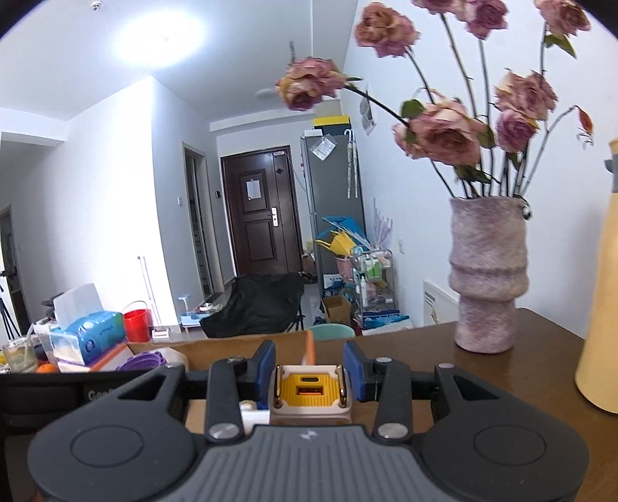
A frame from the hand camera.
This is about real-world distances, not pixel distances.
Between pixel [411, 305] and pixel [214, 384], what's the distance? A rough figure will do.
6ft
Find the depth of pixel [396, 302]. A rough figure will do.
6ft
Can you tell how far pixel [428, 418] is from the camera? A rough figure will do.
1ft
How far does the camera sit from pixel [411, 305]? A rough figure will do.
5ft
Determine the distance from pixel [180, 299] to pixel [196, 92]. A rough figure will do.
8ft
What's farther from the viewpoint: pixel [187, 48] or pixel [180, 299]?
pixel [180, 299]
